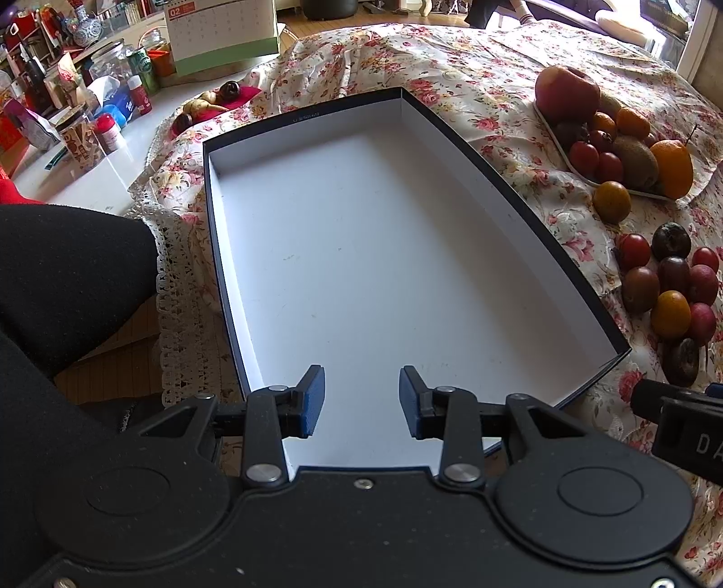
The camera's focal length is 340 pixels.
> Distance from camera to pixel 540,60: does it exceed 40 in?
no
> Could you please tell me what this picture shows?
It shows a robot-style gripper above an empty white shallow box with dark edges, on a floral cloth with fruit or vegetable-like items at the right.
> Has pixel 326,169 got more than 6 in of space between it and the camera?
yes
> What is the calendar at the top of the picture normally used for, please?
It is normally used for keeping track of dates.
> which one closer to camera, the shallow box located at 497,219 or the desk calendar located at 222,35?
shallow box
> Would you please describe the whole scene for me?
A black gripper with two blue-tipped fingers reaches over an empty, white-lined box on a table with a floral, lace-edged cloth. Round items that look like fruit and vegetables sit on the right, some in a dish and some loose on the cloth. A calendar, jars and other household items are in the background, and someone's dark-clothed leg is visible on the left.
> Is pixel 139,462 out past 4 in from the camera?
no
